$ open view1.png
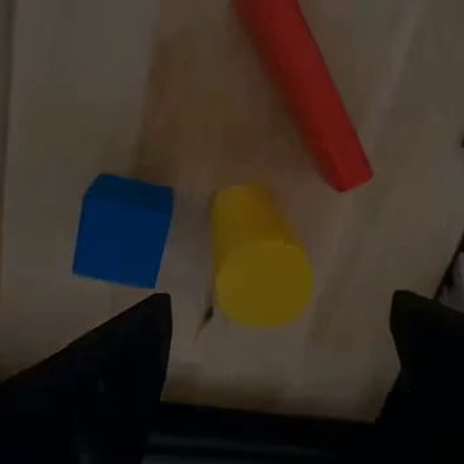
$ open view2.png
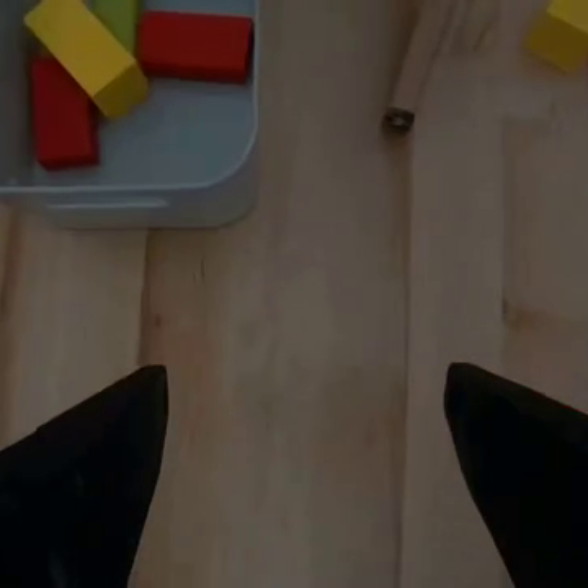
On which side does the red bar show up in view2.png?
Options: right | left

left

